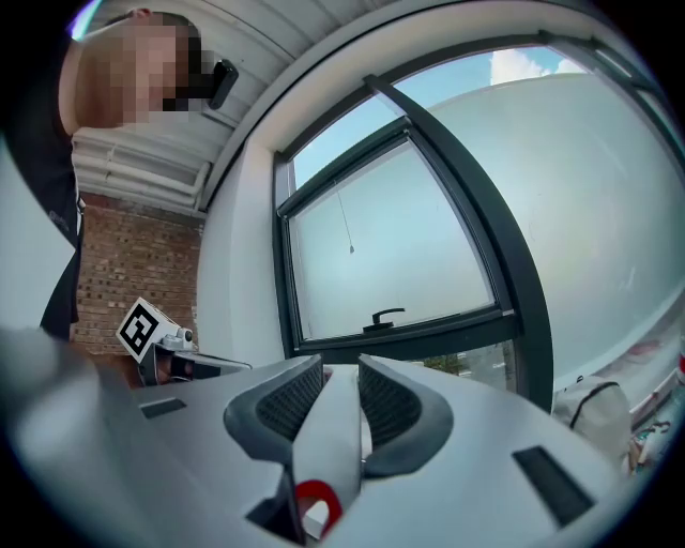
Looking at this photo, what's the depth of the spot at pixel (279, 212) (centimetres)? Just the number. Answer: 92.4
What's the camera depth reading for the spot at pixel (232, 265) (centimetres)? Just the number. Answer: 66.3
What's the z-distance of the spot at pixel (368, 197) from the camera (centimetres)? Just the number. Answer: 67.4
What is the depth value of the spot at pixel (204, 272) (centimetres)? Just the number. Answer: 103.8
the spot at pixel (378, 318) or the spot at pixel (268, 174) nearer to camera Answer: spot at pixel (378, 318)
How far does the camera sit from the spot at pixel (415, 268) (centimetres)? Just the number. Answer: 52.9
